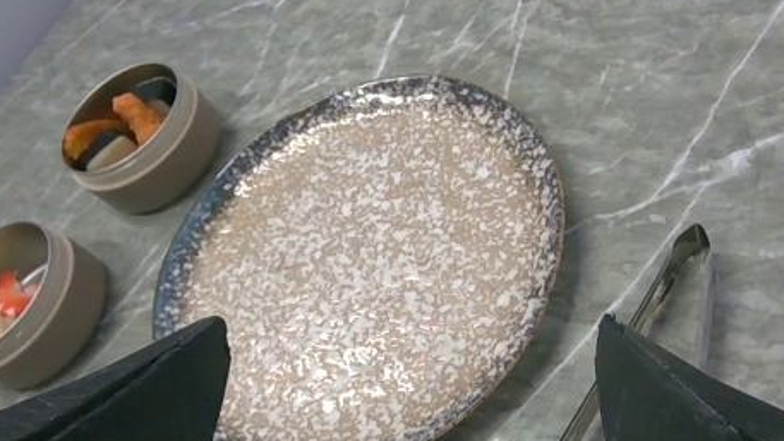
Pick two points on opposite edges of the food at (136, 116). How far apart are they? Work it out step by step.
Physical size ≈ 4.1 cm
Edge pixels: (116, 96), (154, 133)
Apparent size = √((154 − 116)² + (133 − 96)²) = 53 px
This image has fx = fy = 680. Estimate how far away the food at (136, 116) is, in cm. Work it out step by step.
Depth = focal length × physical size / apparent size = 680 × 4.1 / 53 = 52.6 cm
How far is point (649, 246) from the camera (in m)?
0.365
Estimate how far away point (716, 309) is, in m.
0.335
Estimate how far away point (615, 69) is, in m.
0.436
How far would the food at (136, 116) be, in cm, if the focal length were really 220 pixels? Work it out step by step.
Depth = focal length × physical size / apparent size = 220 × 4.1 / 53 = 17.0 cm
